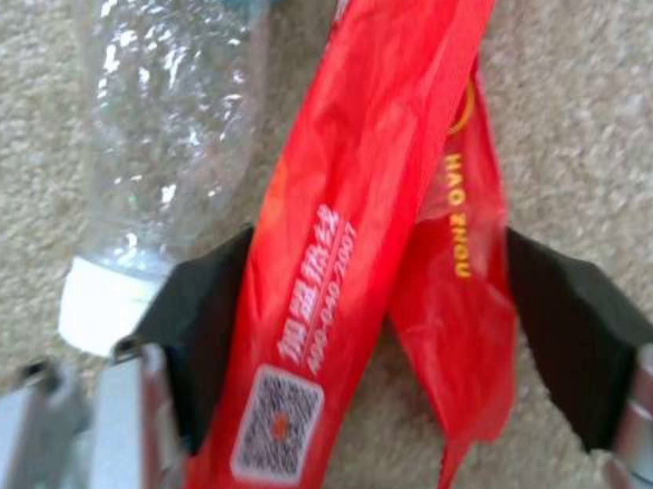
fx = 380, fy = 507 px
Question: Which of point 396,347 and point 69,61 is at the greater distance from the camera?
Answer: point 69,61

Question: What's the spatial distance between point 69,61 and point 219,260 (millimeters)? Just the number.
Answer: 99

Question: Estimate the camera's range to point 41,161. Give it in millimeters. Just the number.
Answer: 148

